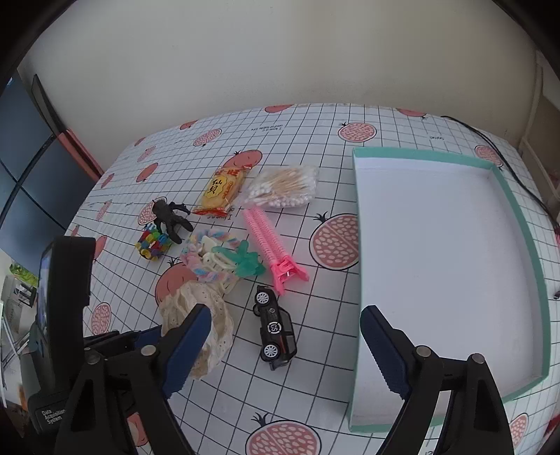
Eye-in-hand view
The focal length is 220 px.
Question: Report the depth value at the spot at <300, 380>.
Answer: 15.5 cm

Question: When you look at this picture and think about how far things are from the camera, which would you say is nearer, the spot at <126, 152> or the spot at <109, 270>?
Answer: the spot at <109, 270>

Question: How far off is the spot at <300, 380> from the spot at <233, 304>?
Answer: 9.8 cm

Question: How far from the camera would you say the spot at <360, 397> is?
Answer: 13.4 cm

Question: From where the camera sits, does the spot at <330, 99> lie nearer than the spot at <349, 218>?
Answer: no

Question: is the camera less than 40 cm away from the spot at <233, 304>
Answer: yes

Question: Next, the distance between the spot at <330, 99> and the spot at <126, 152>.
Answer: 74.6 cm

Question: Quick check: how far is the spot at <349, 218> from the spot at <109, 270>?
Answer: 39.4 cm

